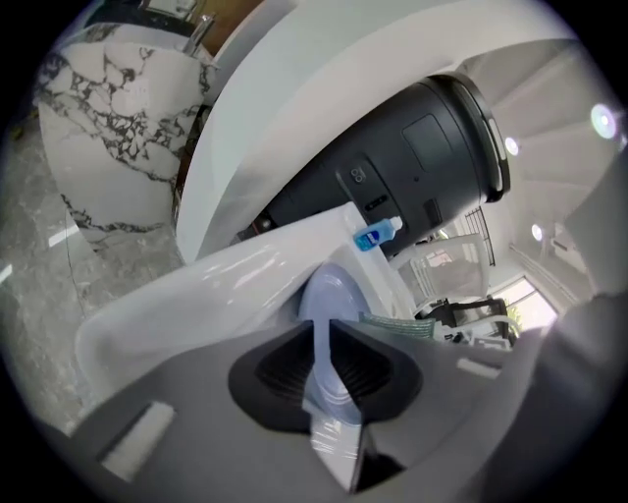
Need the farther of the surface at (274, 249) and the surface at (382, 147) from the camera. the surface at (382, 147)
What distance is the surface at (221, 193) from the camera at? 12.4 in
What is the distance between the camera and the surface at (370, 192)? 18.2 in
